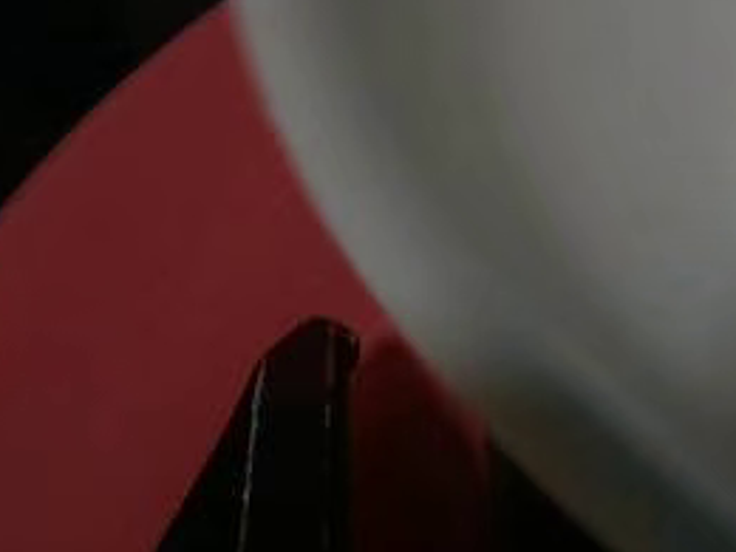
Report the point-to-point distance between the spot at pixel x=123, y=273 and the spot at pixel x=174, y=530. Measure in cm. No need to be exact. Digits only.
4
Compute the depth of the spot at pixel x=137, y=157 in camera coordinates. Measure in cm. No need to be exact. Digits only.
12
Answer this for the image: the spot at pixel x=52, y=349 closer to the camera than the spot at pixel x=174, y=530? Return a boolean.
False
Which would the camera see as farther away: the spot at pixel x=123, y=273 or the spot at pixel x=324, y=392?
spot at pixel x=123, y=273
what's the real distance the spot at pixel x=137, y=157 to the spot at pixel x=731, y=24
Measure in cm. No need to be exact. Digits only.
6
